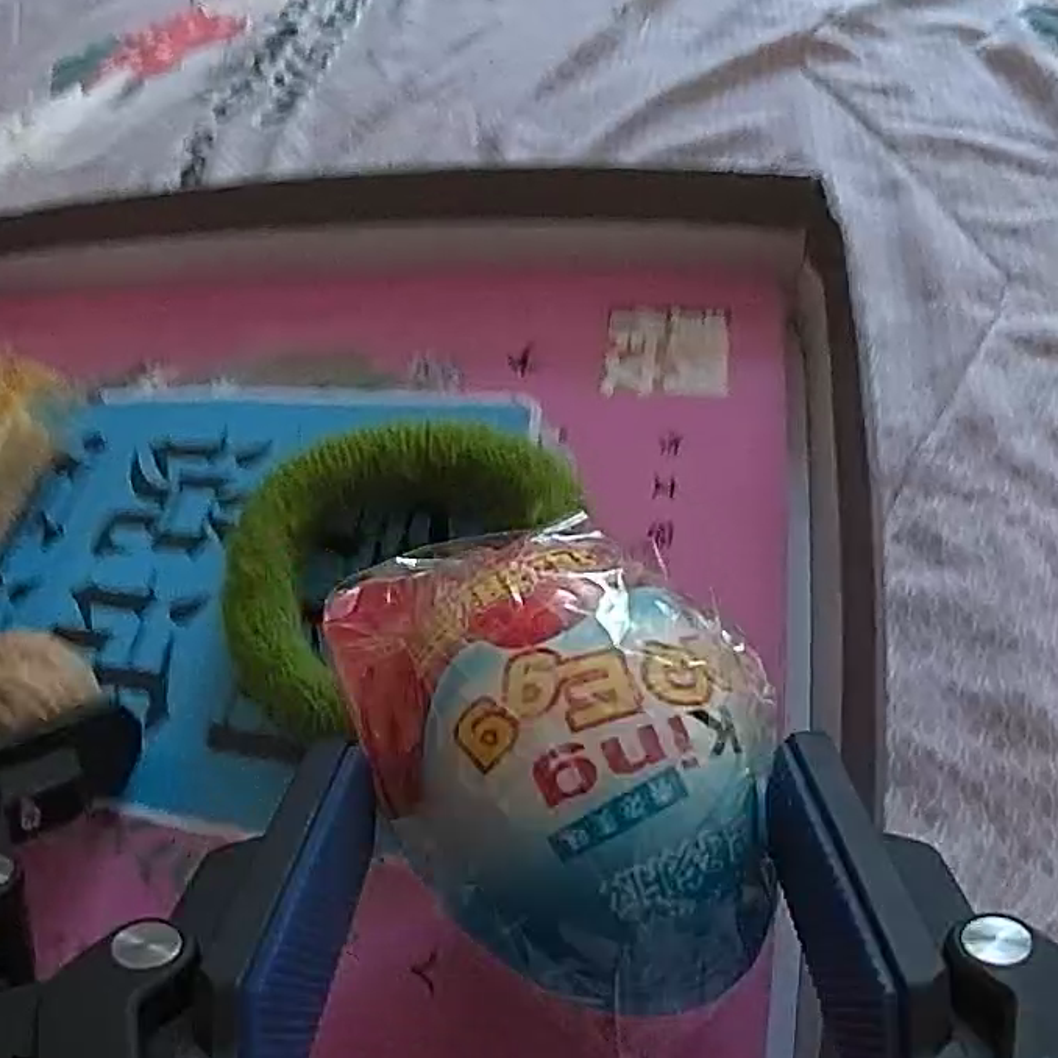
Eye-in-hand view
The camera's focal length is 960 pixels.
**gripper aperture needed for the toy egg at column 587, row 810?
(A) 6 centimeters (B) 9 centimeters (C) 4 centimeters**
(C) 4 centimeters

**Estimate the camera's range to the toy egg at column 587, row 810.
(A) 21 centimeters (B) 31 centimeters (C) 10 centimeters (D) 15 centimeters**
(C) 10 centimeters

